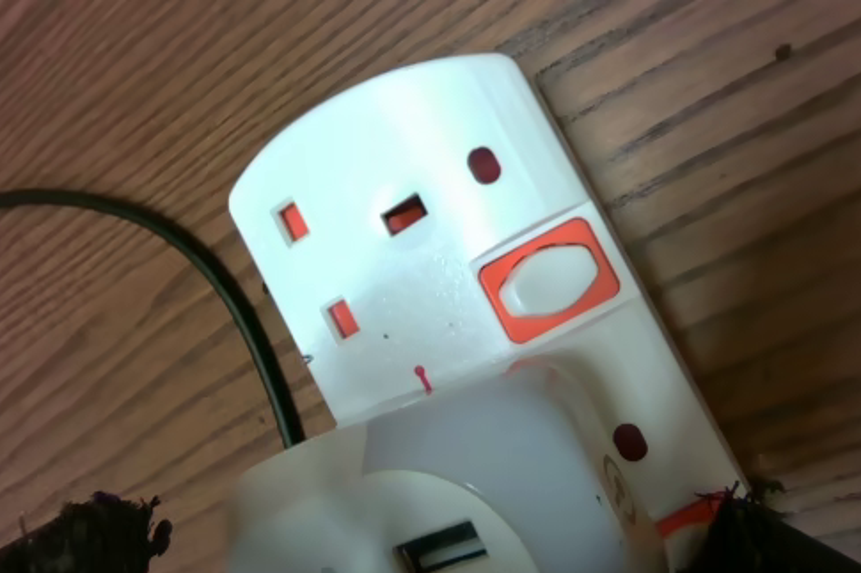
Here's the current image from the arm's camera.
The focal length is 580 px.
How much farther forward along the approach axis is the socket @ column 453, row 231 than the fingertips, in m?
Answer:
0.029 meters.
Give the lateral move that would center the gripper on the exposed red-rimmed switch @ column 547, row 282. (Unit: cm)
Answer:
2.1 centimeters right.
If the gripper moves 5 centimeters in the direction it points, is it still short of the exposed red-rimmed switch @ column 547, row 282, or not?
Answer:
No.
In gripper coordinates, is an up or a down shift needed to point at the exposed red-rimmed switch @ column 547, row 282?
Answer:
Up.
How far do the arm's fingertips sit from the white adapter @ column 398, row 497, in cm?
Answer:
2.0 centimeters.
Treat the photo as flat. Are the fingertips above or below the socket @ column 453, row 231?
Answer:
Below.
